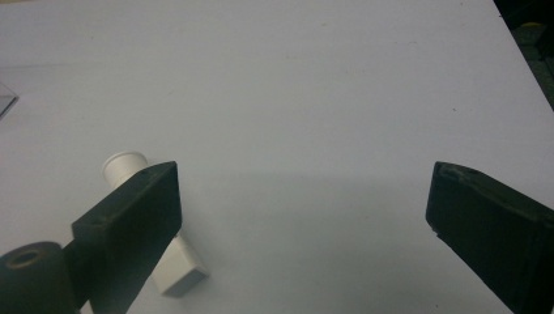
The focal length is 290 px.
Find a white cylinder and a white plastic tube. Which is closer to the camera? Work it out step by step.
White cylinder: pixel (126, 162), depth: about 16.7 cm
White plastic tube: pixel (179, 271), depth: about 13.4 cm
Depths: 13.4 < 16.7
Closer to the camera: white plastic tube
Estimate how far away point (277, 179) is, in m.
0.174
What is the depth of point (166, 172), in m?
0.085
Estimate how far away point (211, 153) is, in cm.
19.4
